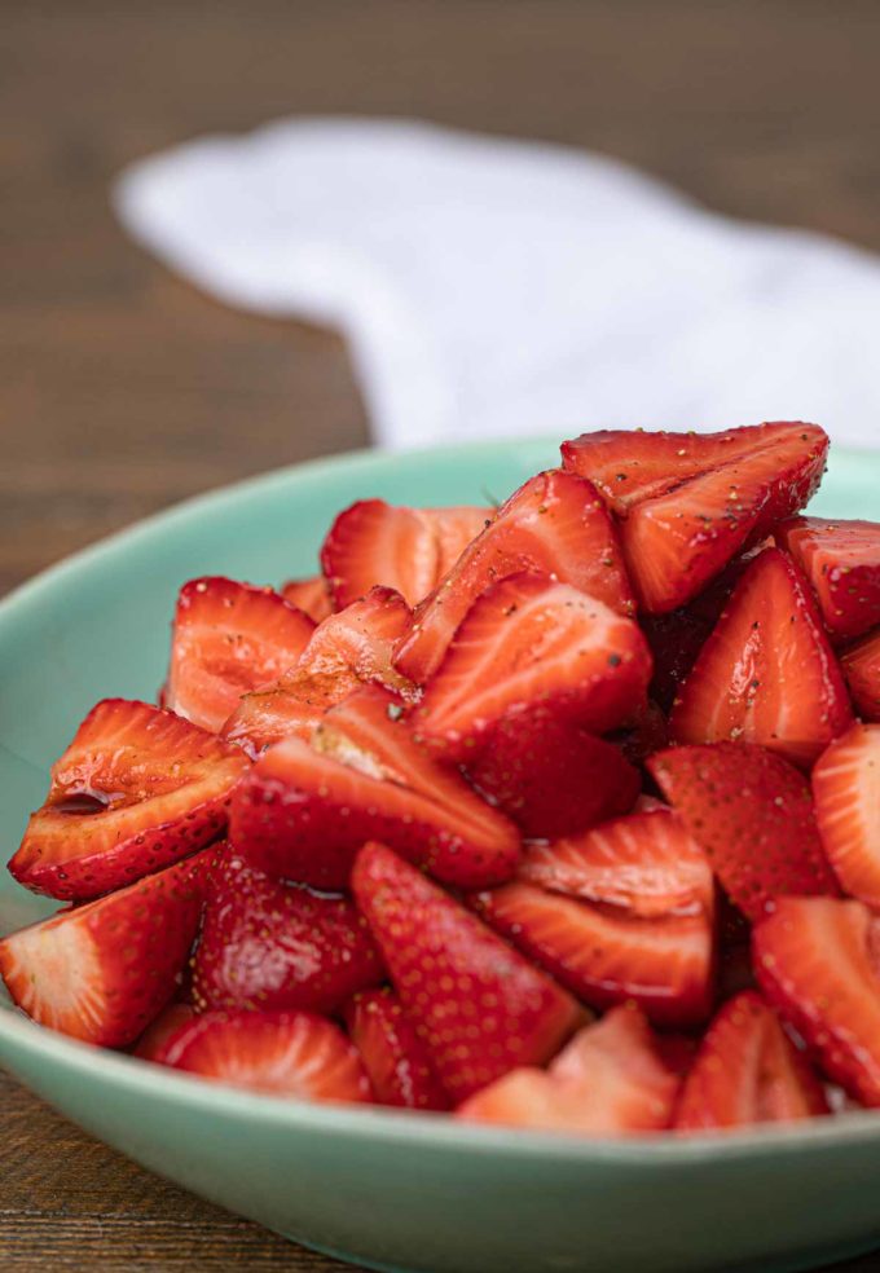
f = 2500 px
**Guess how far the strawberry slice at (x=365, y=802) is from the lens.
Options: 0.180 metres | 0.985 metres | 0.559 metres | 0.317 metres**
0.317 metres

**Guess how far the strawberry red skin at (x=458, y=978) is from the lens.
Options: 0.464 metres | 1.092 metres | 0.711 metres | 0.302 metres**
0.302 metres

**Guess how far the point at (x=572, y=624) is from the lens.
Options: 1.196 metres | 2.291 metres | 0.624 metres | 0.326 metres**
0.326 metres

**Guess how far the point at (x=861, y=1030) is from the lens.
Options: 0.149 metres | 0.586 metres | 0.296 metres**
0.296 metres

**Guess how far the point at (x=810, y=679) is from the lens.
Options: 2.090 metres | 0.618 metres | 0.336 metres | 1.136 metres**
0.336 metres

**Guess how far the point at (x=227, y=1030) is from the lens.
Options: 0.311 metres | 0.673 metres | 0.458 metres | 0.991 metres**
0.311 metres

